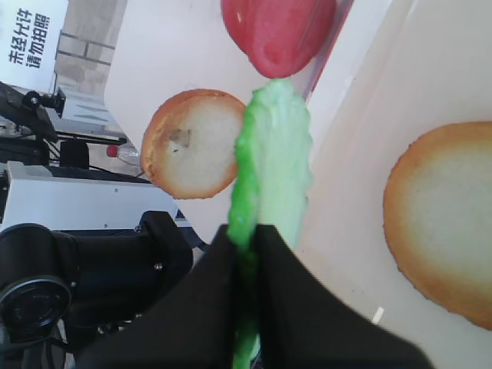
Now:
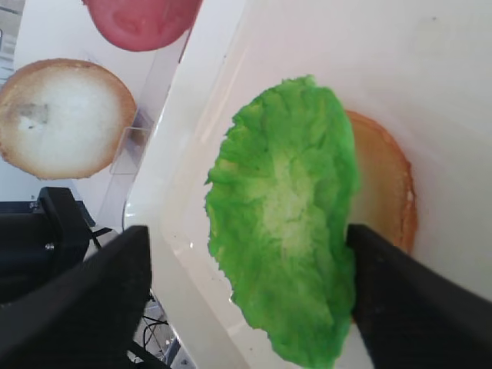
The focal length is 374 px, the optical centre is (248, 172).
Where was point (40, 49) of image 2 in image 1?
[136, 88]
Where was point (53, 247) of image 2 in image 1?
[161, 267]
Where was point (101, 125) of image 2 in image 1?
[227, 148]
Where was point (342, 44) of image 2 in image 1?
out of view
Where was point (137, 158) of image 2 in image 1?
hidden
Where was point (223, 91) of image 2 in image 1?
[353, 110]
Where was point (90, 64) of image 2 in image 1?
[224, 93]
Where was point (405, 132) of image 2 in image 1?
out of view
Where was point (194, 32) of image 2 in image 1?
[331, 58]
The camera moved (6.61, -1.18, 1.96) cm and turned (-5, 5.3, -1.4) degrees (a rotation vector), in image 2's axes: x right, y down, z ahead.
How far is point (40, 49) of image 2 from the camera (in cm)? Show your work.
Match in image 1: (136, 88)
Lens distortion: small
Corrected for the turn = (136, 88) rotated by (5, -5.3, 1.4) degrees = (96, 46)
Parallax in x = 96 - 40 = 56 px
Pixels from centre = 96 - 248 = -152 px
Depth = (focal length × move right - pixels from centre × move ahead) / parallax = (374 × 6.61 - (-152) × 1.96) / 56 = (2472.14 - (-297.92)) / 56 = 2770.06 / 56 = 49.5 cm
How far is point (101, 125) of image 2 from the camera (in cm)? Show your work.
Match in image 1: (227, 148)
Lens distortion: small
Corrected for the turn = (227, 148) rotated by (5, -5.3, 1.4) degrees = (193, 114)
Parallax in x = 193 - 101 = 92 px
Pixels from centre = 193 - 248 = -55 px
Depth = (focal length × move right - pixels from centre × move ahead) / parallax = (374 × 6.61 - (-55) × 1.96) / 92 = (2472.14 - (-107.8)) / 92 = 2579.94 / 92 = 28.0 cm
